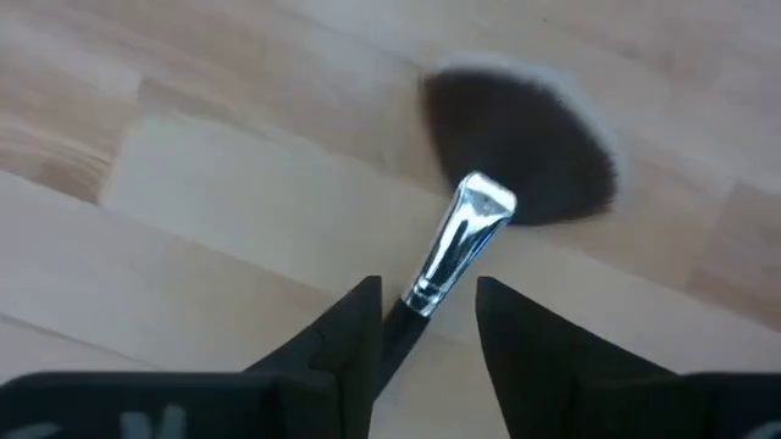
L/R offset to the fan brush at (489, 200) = right: 20 mm
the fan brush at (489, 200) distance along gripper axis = 23 mm
